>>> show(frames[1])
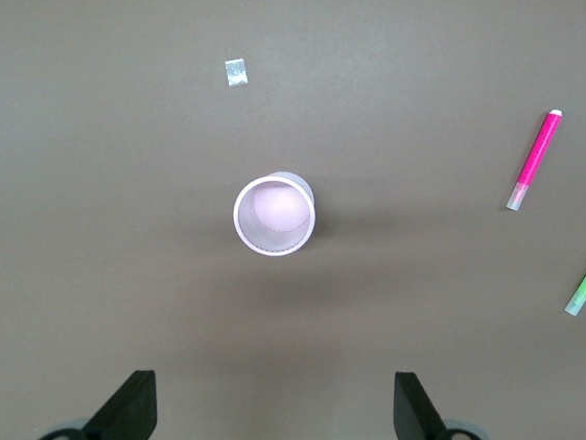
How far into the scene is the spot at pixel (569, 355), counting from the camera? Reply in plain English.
About 0.57 meters.
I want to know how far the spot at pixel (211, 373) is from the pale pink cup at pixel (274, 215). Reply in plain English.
roughly 0.27 meters
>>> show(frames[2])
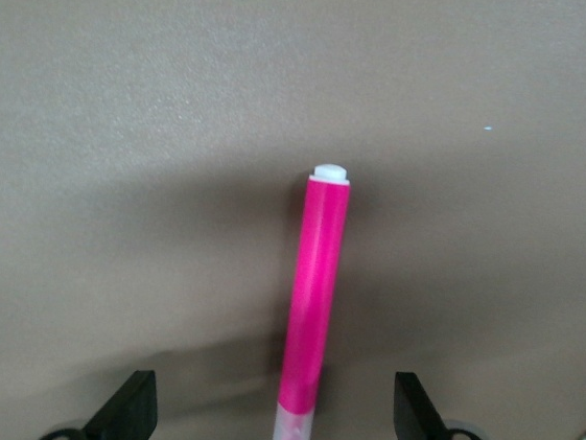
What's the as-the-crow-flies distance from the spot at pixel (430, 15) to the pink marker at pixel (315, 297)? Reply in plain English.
0.11 meters or so.
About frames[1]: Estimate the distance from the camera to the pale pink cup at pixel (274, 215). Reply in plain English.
About 0.53 meters.
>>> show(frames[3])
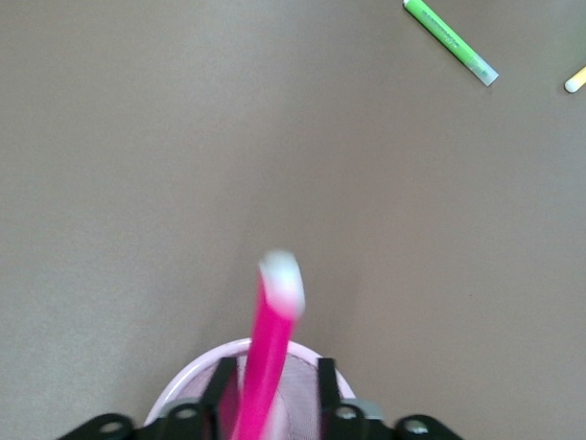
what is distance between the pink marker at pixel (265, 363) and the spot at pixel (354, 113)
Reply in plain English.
Roughly 0.25 meters.
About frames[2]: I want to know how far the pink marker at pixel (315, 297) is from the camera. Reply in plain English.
0.15 meters.
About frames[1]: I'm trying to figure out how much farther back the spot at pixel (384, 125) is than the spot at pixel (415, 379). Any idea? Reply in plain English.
My estimate is 0.37 meters.
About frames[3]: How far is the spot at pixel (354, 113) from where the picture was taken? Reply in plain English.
It's 0.35 meters away.
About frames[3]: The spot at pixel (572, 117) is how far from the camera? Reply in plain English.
0.43 meters from the camera.
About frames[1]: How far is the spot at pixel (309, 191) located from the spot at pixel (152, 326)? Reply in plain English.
approx 0.31 meters
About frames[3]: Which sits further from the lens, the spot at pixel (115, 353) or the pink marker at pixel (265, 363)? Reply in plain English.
the spot at pixel (115, 353)
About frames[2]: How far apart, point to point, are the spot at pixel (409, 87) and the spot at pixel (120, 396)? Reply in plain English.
Roughly 0.14 meters in a straight line.
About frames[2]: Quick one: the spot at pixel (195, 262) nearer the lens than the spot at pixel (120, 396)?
no
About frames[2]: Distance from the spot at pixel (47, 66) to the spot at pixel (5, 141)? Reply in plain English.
Roughly 0.03 meters.
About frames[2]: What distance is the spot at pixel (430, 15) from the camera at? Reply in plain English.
0.14 meters or so.
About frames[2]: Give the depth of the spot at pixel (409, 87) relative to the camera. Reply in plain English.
Somewhere near 0.15 meters.
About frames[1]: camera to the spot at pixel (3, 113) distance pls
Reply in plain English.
Its depth is about 0.54 meters.
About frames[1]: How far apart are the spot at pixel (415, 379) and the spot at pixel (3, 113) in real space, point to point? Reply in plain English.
Looks like 0.61 meters.
